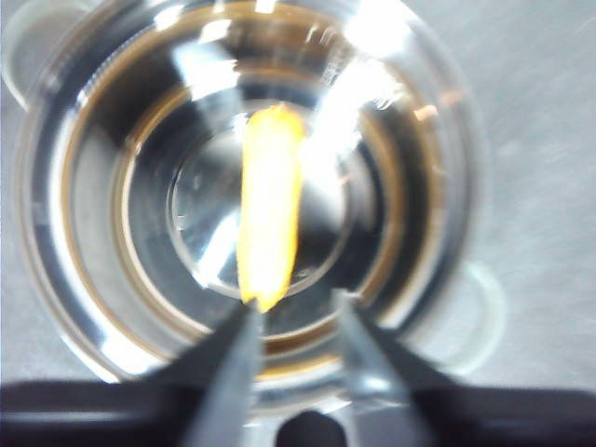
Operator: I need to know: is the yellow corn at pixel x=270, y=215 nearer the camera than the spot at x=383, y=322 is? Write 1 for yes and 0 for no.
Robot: 1
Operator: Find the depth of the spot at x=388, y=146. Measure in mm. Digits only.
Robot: 311
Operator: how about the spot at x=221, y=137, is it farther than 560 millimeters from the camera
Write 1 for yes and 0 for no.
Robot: 0
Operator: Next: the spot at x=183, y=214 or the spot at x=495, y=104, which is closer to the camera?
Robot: spot at x=183, y=214
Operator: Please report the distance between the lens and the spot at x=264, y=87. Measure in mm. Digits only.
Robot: 309
